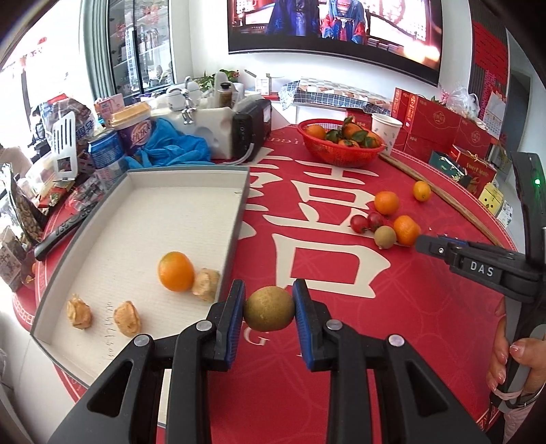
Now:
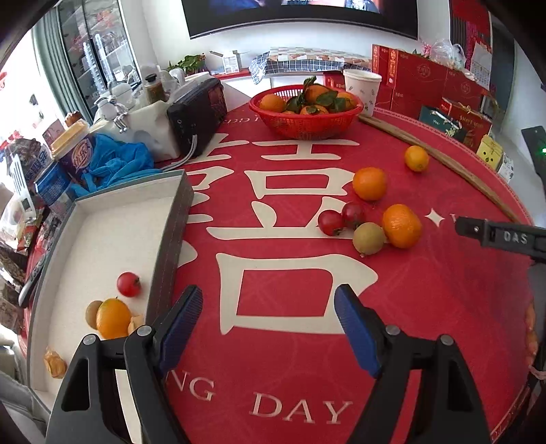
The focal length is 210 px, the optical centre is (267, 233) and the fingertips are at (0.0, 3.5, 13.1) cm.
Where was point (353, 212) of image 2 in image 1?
[375, 218]
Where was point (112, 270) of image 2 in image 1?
[167, 237]
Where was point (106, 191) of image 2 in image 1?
[167, 169]
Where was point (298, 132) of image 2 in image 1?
[334, 158]
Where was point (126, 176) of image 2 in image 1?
[186, 162]
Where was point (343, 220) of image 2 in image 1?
[368, 222]
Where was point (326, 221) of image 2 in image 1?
[356, 222]
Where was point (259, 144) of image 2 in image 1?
[301, 162]
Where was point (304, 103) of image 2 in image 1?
[341, 136]
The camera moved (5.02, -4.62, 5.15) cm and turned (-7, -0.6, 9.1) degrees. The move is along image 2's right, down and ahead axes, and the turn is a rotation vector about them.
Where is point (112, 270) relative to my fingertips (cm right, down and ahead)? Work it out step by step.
Match in image 1: (167, 237)
Lens distortion: too large to triangulate
Depth by eye ~ 17.5 cm
Right of the camera ~ -16.4 cm
Down from the camera ~ 3.9 cm
From the fingertips = (right, down, depth) - fingertips = (-16.4, 3.9, 17.5) - (0.0, 3.5, 13.1) = (-16.4, 0.4, 4.4) cm
Between the fingers? no
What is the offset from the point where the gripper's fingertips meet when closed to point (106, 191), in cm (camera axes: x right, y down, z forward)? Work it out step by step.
Match in image 1: (167, 169)
Lens distortion: too large to triangulate
Depth by eye ~ 21.2 cm
Right of the camera ~ -21.1 cm
Down from the camera ~ -5.6 cm
From the fingertips = (right, down, depth) - fingertips = (-21.1, -5.6, 21.2) - (0.0, 3.5, 13.1) = (-21.1, -9.1, 8.1) cm
Between the fingers? no
